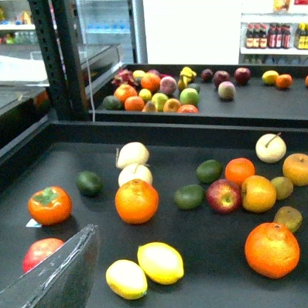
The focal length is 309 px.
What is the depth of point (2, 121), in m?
0.908
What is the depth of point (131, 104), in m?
1.327
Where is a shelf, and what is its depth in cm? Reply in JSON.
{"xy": [205, 234], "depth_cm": 70.3}
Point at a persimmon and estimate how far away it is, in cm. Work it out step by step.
Position in the image: (49, 204)
Endpoints: (43, 189), (57, 223)
Size in the image = √((57 − 43)² + (223 − 189)²) = 37 px
Real size ≈ 8.6 cm
Distance = focal length × real size / size in the image = 309 × 8.6 / 37 = 71.8 cm
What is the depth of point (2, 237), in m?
0.703
